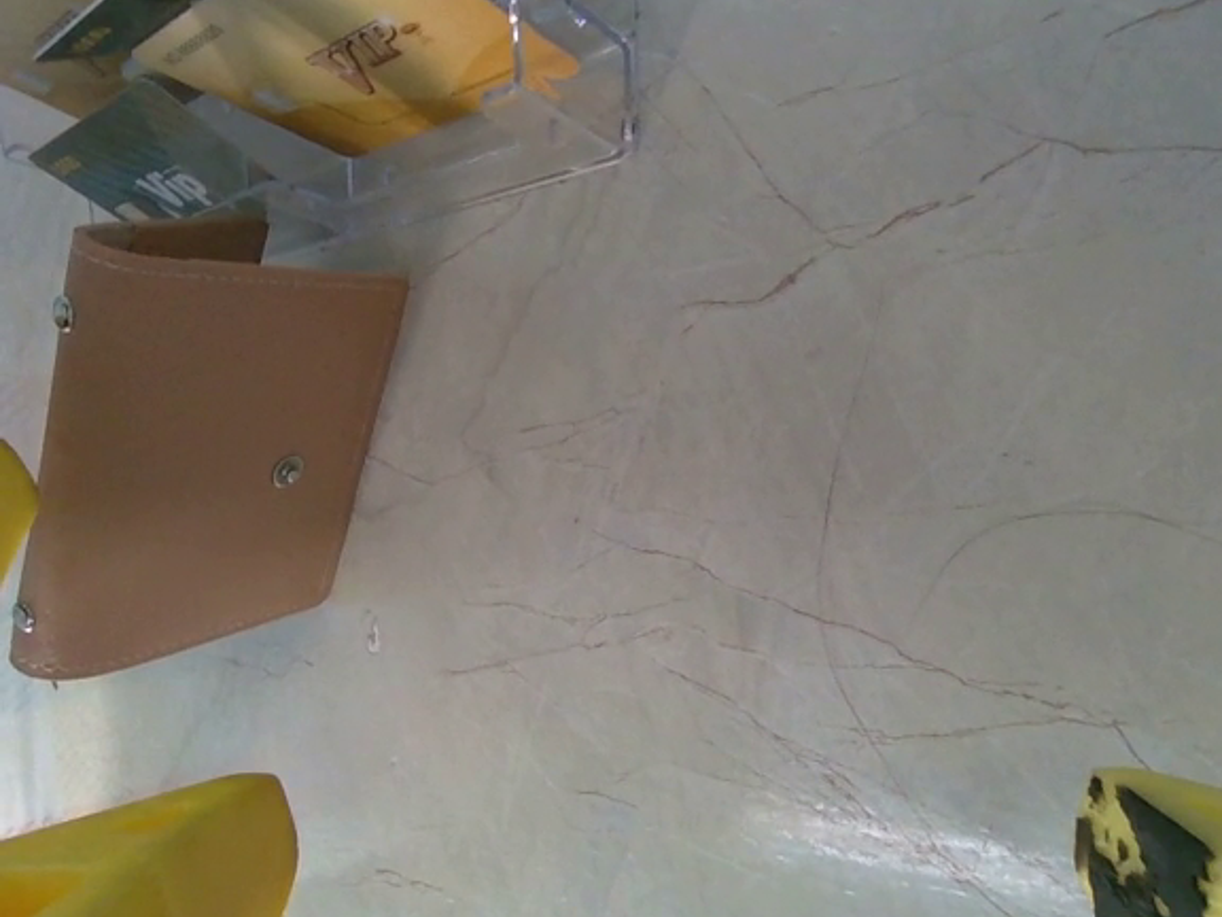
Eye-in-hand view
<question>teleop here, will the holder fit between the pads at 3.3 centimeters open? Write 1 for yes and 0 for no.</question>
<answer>0</answer>
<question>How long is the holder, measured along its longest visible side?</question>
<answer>Somewhere around 11.5 centimeters.</answer>
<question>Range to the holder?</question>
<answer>Maybe 19.5 centimeters.</answer>
